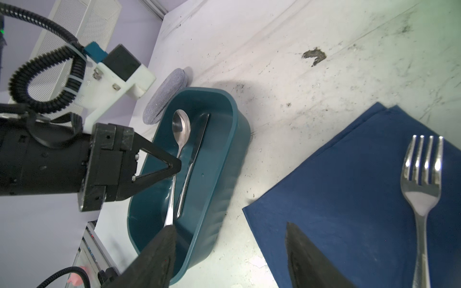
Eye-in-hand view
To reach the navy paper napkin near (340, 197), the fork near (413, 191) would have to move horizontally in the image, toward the left.
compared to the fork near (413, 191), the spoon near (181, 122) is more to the left in this shot.
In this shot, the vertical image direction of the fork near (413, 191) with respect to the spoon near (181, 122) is down.
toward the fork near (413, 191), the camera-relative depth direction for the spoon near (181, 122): closer
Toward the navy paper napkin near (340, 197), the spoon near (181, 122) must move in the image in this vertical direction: down.
